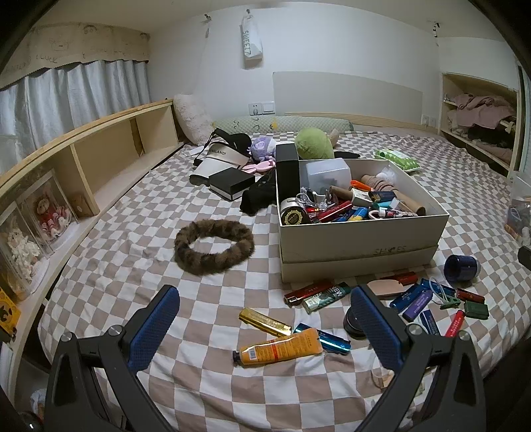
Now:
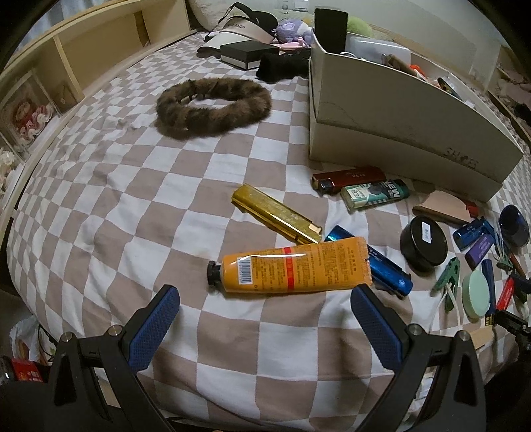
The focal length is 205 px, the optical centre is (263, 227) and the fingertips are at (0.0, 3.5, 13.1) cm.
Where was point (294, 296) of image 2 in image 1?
[279, 362]
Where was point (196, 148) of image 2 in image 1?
[210, 282]
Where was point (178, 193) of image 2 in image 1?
[205, 314]
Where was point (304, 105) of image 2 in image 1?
[277, 237]
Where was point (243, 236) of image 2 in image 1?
[248, 336]
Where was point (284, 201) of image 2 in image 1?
[268, 315]
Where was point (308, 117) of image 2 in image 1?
[279, 250]
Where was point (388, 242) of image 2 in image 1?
[334, 325]
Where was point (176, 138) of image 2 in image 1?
[194, 274]
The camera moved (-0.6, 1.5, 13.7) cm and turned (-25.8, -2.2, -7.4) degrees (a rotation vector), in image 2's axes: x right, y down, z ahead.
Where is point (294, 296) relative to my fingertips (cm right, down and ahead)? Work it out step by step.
Same point in image 1: (279, 362)
Lens distortion: too large to triangulate
Depth ≈ 12.7 cm
Right of the camera = (x - centre x) · depth / focal length = (294 - 263) · 12.7 / 205 = 1.9 cm
Down from the camera = (y - centre y) · depth / focal length = (296 - 227) · 12.7 / 205 = 4.3 cm
Offset = (right, down, depth) - fingertips = (1.9, 4.3, 12.7) - (0.0, 3.5, 13.1) = (1.9, 0.8, -0.4) cm
Is that point where the fingertips would close? maybe
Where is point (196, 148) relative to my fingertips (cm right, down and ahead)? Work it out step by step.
Same point in image 1: (210, 282)
Lens distortion: too large to triangulate
Depth ≈ 20.5 cm
Right of the camera ≈ -7.4 cm
Down from the camera ≈ -8.8 cm
Offset = (right, down, depth) - fingertips = (-7.4, -8.8, 20.5) - (0.0, 3.5, 13.1) = (-7.4, -12.3, 7.4) cm
Is that point where the fingertips would close? no
